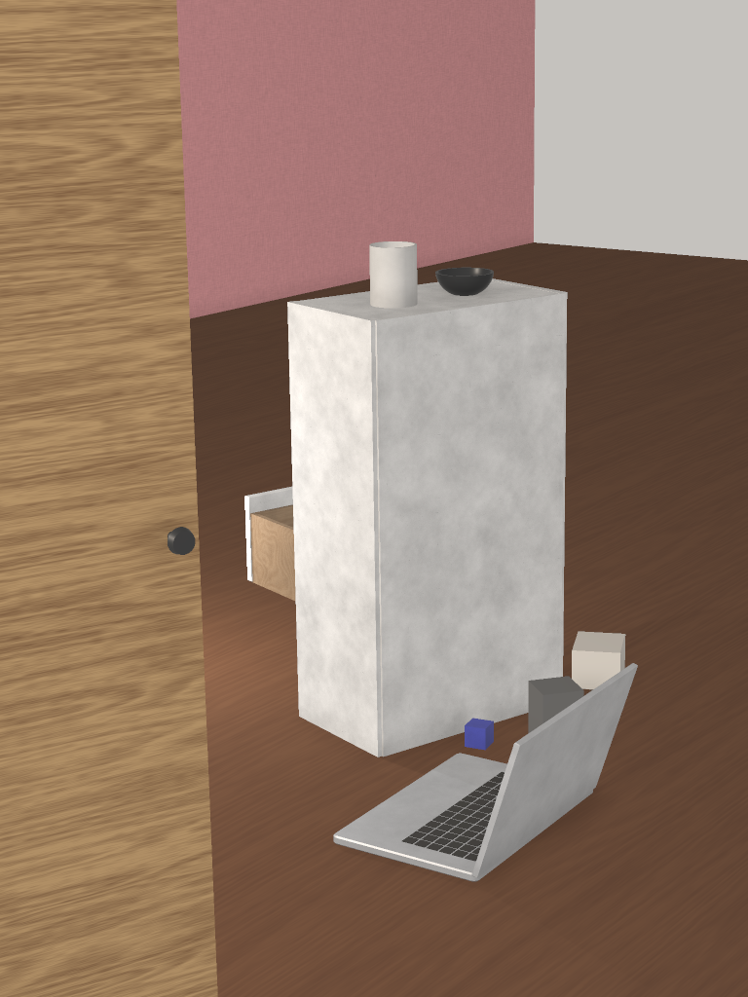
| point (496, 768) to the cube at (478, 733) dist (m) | 0.10 |
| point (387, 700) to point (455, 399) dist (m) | 0.45 |
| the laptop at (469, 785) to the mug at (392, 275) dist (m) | 0.73 |
